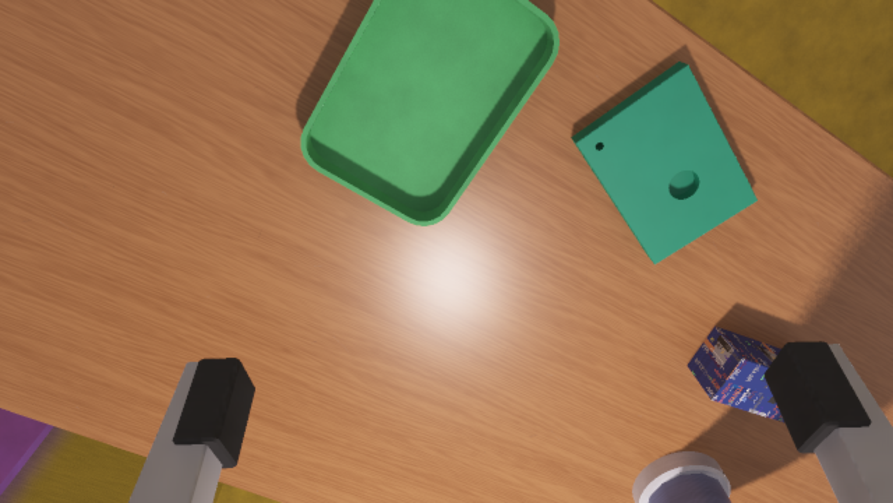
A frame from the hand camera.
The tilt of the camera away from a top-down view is 27°.
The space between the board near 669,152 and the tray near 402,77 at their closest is 4.8 cm.
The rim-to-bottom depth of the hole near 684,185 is 0.9 cm.
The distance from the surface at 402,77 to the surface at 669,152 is 19.0 cm.
